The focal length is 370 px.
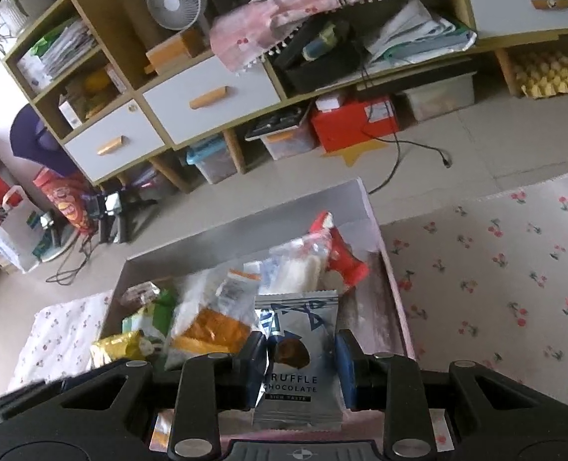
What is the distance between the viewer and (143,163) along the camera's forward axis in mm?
1210

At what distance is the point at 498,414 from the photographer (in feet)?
0.188

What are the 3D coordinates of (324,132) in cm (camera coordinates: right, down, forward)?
(11.0, -27.2, 99.7)

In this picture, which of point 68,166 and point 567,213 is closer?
point 567,213

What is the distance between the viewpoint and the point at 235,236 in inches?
13.16

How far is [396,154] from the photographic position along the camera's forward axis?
0.911 meters

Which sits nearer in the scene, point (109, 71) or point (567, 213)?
point (567, 213)

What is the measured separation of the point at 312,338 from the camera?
0.426ft

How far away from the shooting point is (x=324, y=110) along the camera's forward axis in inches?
38.39

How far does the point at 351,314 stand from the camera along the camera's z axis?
8.75 inches

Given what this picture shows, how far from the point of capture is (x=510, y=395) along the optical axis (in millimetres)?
66

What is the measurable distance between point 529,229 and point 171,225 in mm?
1061

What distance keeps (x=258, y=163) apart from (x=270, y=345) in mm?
1076

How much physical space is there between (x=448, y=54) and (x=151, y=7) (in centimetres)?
82.4

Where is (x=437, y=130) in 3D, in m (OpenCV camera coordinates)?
(0.408, -0.275, 0.916)

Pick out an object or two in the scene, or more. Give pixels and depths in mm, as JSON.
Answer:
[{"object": "box", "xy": [248, 235], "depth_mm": 334}, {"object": "cherry-print cloth", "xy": [552, 275], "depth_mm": 208}, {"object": "silver truffle chocolate packet", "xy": [298, 355], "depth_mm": 127}]

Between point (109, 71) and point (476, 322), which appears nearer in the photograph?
point (476, 322)

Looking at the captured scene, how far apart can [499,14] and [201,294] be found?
36.36 inches
